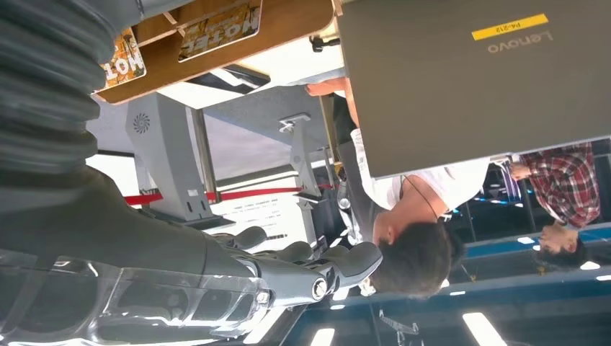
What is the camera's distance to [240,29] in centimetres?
17.8

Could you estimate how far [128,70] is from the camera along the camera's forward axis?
20.0 centimetres

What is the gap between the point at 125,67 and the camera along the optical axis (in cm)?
19.9

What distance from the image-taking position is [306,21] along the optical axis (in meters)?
0.200

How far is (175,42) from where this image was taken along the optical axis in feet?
0.723

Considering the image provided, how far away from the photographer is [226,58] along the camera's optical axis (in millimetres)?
209

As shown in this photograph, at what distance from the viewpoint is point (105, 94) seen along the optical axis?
9.04 inches

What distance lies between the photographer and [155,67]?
0.729 ft

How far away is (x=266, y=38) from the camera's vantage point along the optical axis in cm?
20.4

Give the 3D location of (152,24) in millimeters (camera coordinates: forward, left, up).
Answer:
(194, 96, 96)
